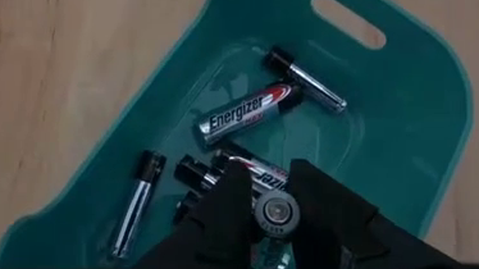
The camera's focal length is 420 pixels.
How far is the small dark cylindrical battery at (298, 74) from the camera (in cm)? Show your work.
Real span ≈ 4.3 cm
Opposite edges: (268, 53), (345, 106)
Span in the image = sqrt((345 - 268)^2 + (106 - 53)^2) = 93 px
Distance = focal length * real span / span in the image = 420 * 4.3 / 93 = 19.4 cm
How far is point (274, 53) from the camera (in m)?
0.191
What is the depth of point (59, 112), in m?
0.182
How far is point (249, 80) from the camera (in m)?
0.194
